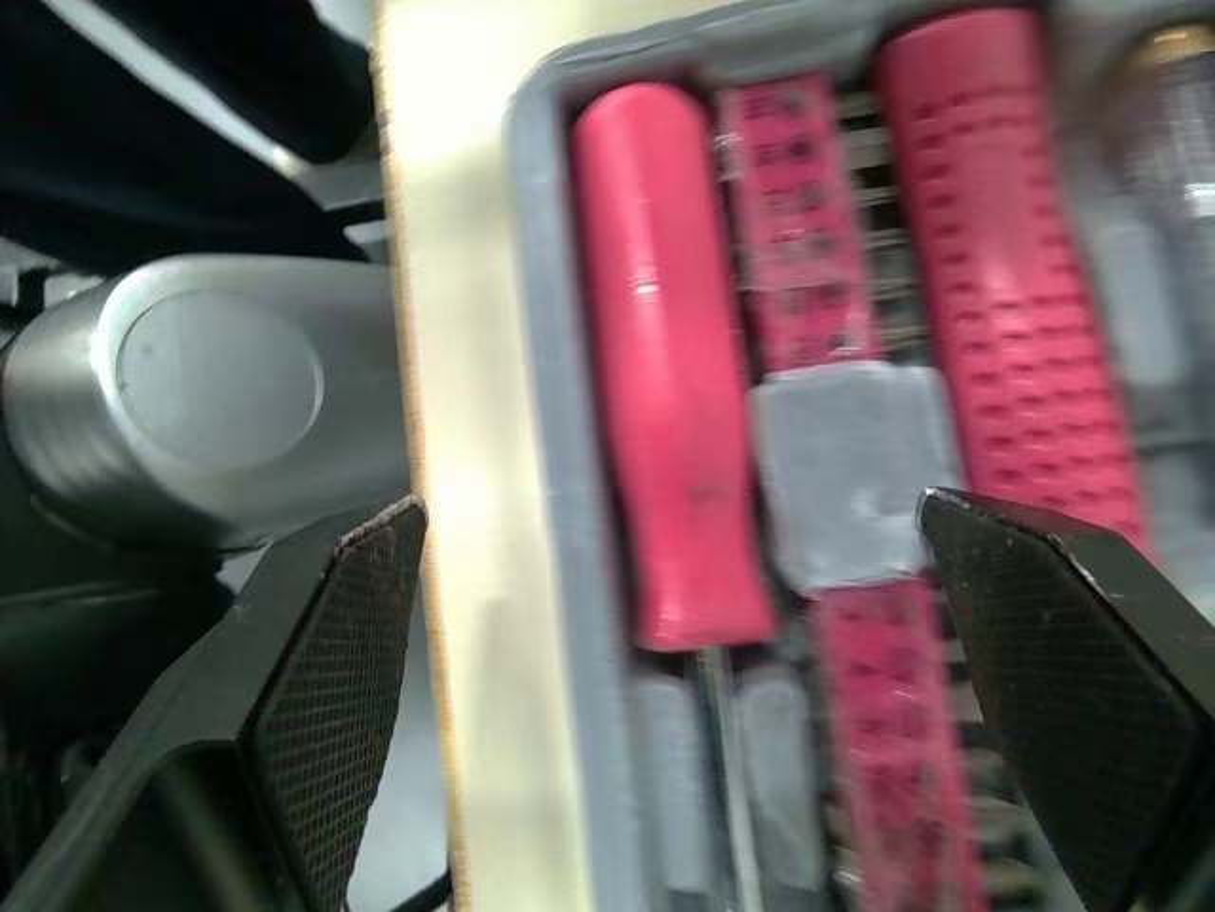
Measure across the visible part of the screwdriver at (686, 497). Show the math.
True size ≈ 1.9 cm
Edges: (623, 506), (750, 490)
Size in pixels = sqrt((750 - 623)^2 + (506 - 490)^2) = 128 px
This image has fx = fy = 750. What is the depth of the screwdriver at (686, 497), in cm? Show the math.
Depth = focal length * true size / size in pixels = 750 * 1.9 / 128 = 11.1 cm
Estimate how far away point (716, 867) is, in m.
0.108
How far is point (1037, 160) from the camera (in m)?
0.110
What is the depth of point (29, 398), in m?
0.202
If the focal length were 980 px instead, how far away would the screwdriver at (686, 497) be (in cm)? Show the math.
Depth = focal length * true size / size in pixels = 980 * 1.9 / 128 = 14.5 cm
